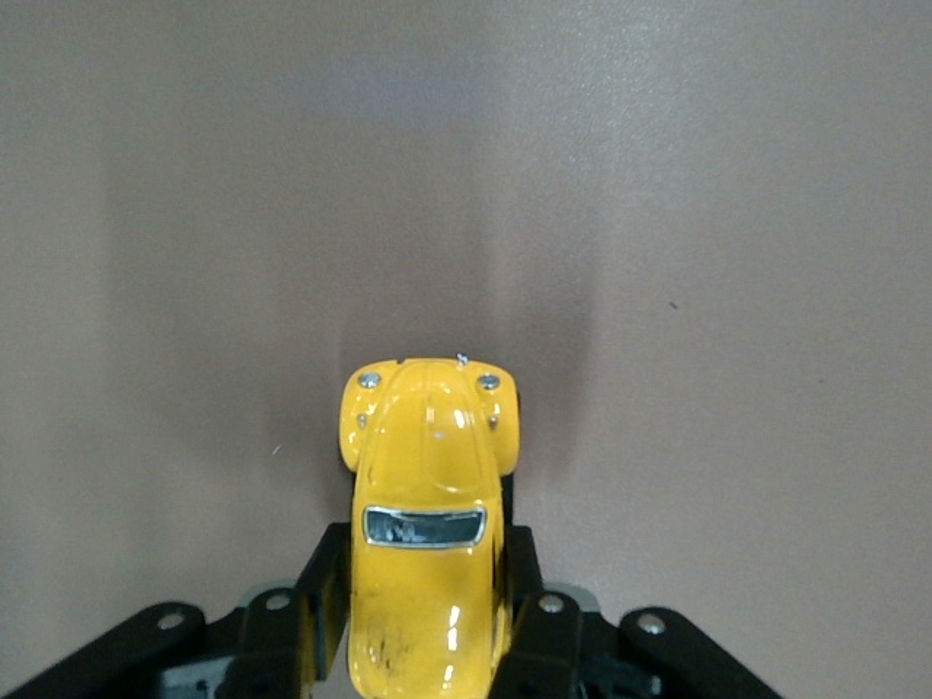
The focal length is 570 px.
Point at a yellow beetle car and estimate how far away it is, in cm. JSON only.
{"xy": [425, 524], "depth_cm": 13.0}
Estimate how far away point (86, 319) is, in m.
0.159
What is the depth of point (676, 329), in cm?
16.0
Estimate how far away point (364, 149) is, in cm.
15.4
